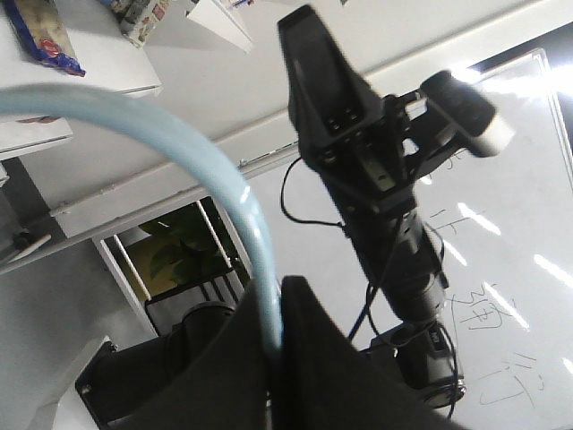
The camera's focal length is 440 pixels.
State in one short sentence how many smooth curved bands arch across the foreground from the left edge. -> There is one curved band.
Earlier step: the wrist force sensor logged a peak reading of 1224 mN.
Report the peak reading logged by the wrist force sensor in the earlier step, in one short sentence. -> The peak reading was 1224 mN.
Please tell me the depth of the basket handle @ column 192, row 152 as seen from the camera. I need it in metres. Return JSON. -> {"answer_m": 0.09}
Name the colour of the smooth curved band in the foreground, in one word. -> Blue
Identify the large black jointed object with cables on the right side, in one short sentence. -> It is a robot arm.
